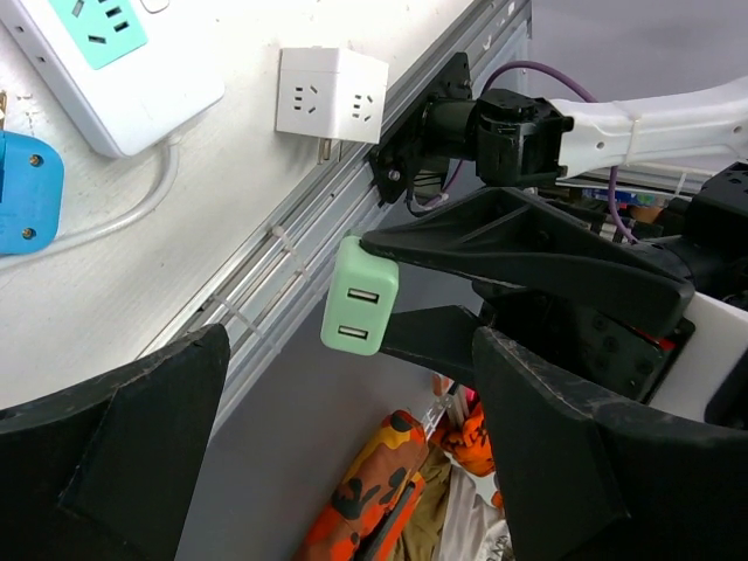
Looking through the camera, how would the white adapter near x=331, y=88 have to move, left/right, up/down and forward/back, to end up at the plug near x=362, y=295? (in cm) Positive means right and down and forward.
2.2, 13.7, -12.4
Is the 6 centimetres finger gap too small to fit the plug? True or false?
False
